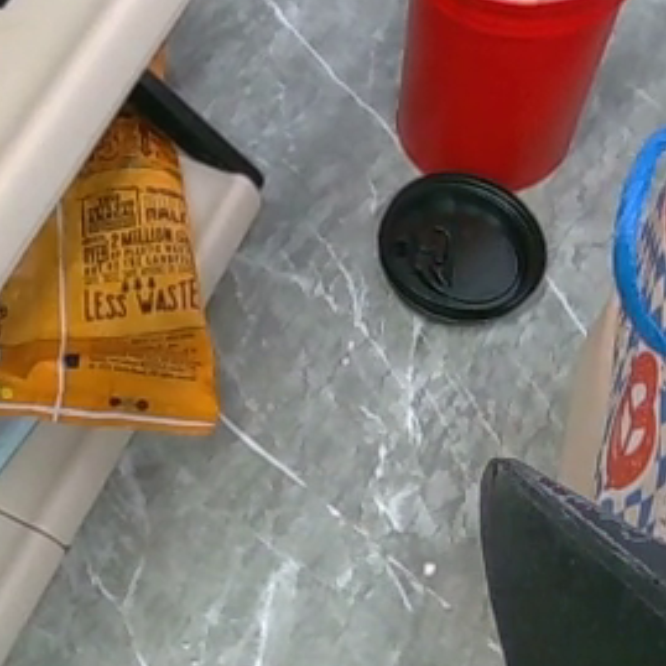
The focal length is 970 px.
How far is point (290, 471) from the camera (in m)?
0.52
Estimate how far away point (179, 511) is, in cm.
51.3
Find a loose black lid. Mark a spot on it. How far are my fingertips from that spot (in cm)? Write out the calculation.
Where the fingertips would meet: pixel (198, 478), depth: about 14.9 cm
Loose black lid: pixel (461, 243), depth: about 54.3 cm
Forward = object depth - fingertip depth = 54.3 - 14.9 = 39.4 cm
Right of the fingertips: about 13.2 cm
Down from the fingertips: about -8.4 cm
Straight-line distance = sqrt(forward^2 + right^2 + down^2) = sqrt(39.4^2 + 13.2^2 + (-8.4)^2) = 42.4 cm
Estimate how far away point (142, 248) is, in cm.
51.1
